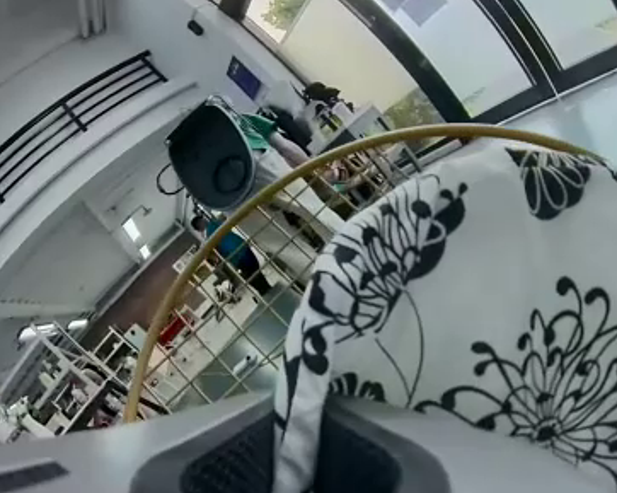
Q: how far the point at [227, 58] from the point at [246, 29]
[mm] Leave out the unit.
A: 355
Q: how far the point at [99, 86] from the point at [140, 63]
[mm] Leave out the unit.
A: 635
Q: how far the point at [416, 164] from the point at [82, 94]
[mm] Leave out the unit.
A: 3774
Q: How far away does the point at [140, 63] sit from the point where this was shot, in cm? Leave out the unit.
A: 268.0
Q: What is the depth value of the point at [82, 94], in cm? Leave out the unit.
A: 227.9
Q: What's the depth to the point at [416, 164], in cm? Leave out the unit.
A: 158.2
